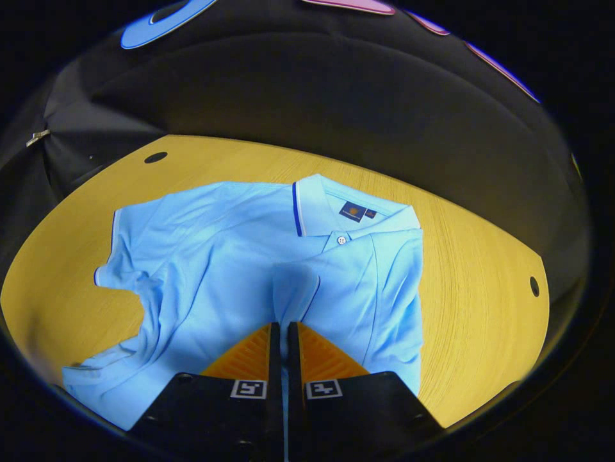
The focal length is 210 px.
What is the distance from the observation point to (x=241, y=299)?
0.518ft

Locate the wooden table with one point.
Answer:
(473, 301)

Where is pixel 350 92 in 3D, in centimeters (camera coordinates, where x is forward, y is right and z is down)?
(21.3, 6.5, -20.8)

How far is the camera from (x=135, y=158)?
0.29 metres

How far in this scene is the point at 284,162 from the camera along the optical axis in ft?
1.08

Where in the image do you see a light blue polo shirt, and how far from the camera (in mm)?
(211, 269), 171 mm

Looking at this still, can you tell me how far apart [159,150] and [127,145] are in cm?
20.9

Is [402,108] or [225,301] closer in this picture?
[225,301]

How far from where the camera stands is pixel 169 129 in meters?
0.37

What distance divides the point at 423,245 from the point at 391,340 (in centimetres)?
15.2

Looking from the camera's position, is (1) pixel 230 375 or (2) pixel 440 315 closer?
(1) pixel 230 375

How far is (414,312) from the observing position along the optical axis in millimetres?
163

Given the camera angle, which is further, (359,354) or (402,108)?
(402,108)

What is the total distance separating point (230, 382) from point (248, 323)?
0.285 feet

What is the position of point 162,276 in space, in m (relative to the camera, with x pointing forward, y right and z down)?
(0.152, -0.133, 0.048)

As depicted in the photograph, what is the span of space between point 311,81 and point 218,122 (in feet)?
0.72

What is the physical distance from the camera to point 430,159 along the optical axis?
26.8 centimetres

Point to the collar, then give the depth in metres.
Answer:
(348, 215), 0.256 metres

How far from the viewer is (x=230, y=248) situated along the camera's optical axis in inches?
7.54

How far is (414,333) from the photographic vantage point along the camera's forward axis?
146mm
